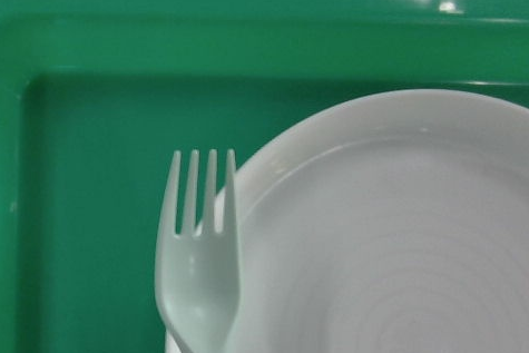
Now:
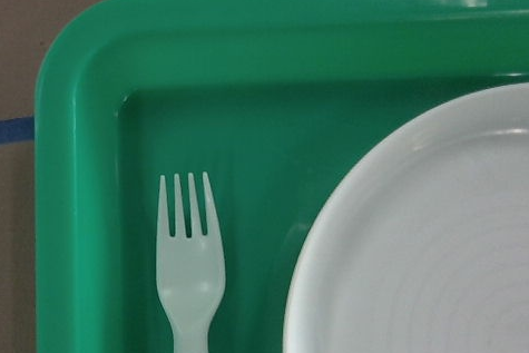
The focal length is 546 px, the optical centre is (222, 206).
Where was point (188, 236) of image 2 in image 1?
moved
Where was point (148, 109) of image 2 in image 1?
[52, 94]
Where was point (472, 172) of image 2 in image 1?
[366, 172]
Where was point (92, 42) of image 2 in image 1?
out of view
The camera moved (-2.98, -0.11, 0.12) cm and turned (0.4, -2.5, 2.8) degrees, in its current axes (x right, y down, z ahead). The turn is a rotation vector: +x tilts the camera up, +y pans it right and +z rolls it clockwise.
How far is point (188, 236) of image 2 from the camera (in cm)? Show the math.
Same point in image 1: it moved, so can't triangulate
Estimated depth ~ 20.7 cm
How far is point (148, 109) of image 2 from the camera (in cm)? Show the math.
Same point in image 1: (52, 94)
Lens distortion: small
Corrected for the turn = (52, 94) rotated by (-0.4, 2.5, -2.8) degrees = (73, 107)
Shift in x = 73 - 148 = -75 px
Pixels from centre = 73 - 222 = -149 px
Depth = (focal length * move right - pixels from centre * move ahead) / shift = (546 * (-2.98) - (-149) * 0.12) / (-75) = (-1627.08 - (-17.88)) / (-75) = -1609.2 / (-75) = 21.5 cm
